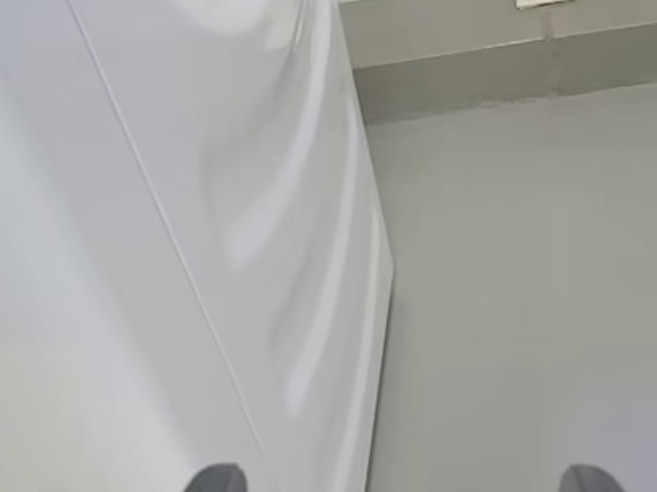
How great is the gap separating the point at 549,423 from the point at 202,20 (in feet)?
1.16

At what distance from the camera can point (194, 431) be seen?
0.898 feet

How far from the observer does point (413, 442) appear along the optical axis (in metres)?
0.54

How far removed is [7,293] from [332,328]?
0.828 ft

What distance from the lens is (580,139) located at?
0.79 m

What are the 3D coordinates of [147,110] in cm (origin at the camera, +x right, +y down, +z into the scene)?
(-5.8, -4.3, 26.6)

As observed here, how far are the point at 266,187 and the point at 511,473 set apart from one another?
0.863 feet

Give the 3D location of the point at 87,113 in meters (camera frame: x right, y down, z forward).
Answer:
(-0.067, -0.037, 0.234)

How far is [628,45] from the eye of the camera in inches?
32.67

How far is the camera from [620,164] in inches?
29.20

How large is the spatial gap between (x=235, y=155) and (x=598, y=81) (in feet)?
2.04

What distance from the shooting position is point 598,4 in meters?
0.88

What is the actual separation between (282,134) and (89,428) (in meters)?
0.19

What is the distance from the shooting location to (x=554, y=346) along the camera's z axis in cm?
58.2

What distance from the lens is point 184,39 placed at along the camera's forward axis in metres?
0.30

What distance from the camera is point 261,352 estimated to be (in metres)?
0.34

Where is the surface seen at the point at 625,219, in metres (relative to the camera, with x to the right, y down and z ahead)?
(0.258, -0.022, 0.680)

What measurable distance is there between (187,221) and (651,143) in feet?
1.95
